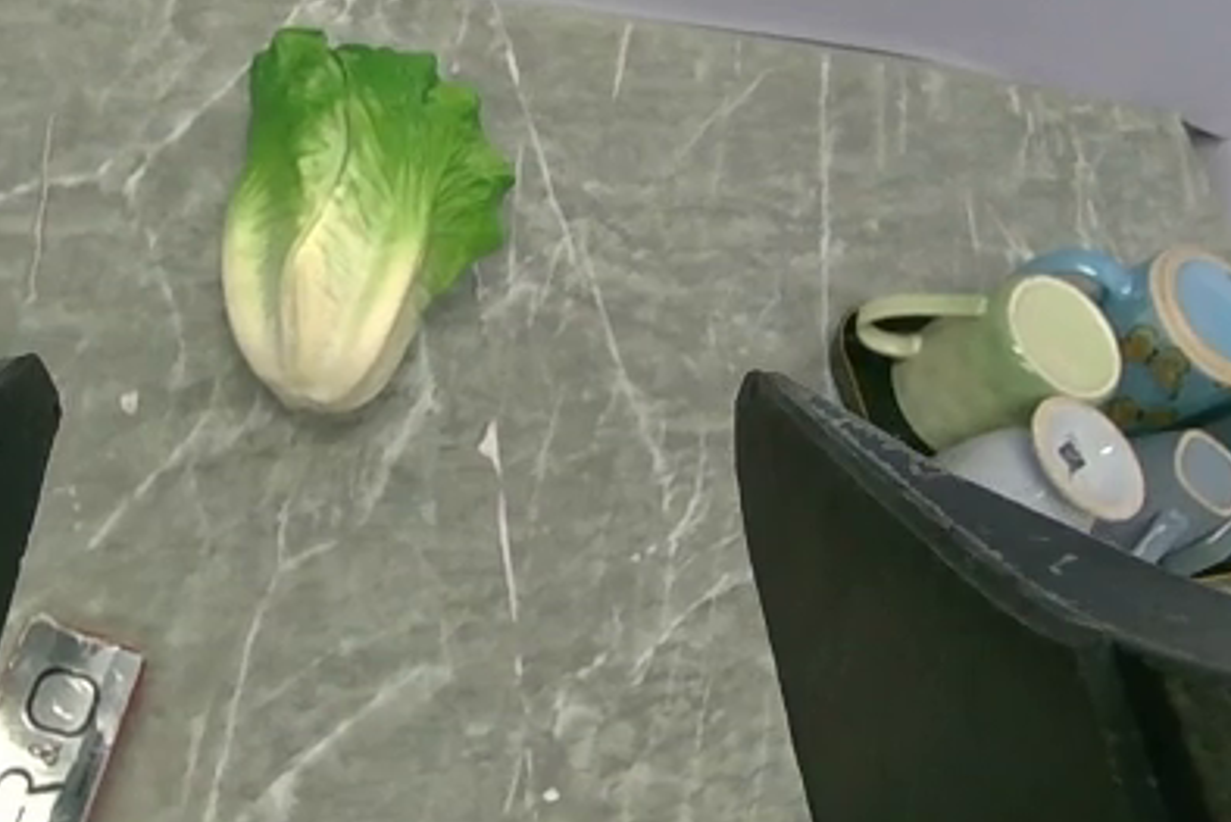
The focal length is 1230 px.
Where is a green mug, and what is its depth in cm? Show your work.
Location: (991, 354)
Edge pixels: (892, 379), (1101, 315)
Apparent size = √((1101 − 892)² + (379 − 315)²) = 219 px
Actual size ≈ 11.4 cm
Distance = focal length × actual size / apparent size = 1230 × 11.4 / 219 = 64.0 cm
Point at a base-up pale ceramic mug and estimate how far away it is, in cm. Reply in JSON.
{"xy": [1070, 470], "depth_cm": 59.8}
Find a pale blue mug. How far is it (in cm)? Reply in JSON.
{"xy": [1185, 314], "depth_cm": 64.8}
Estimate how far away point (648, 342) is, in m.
0.672
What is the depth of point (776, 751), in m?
0.583
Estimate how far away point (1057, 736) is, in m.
0.071
